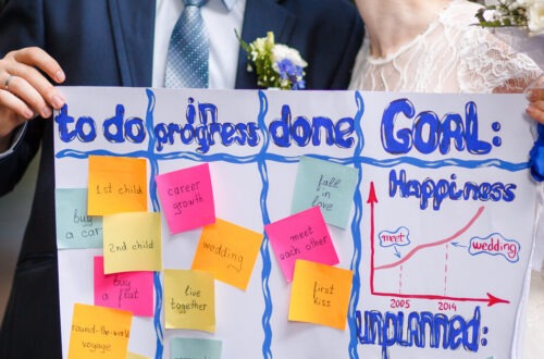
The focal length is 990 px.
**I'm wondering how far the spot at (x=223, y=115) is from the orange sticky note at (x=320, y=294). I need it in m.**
about 0.25 m

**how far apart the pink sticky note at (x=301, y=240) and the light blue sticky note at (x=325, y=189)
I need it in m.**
about 0.07 m

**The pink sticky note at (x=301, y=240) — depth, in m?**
about 1.22 m

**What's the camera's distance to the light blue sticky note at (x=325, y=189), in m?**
about 1.21 m

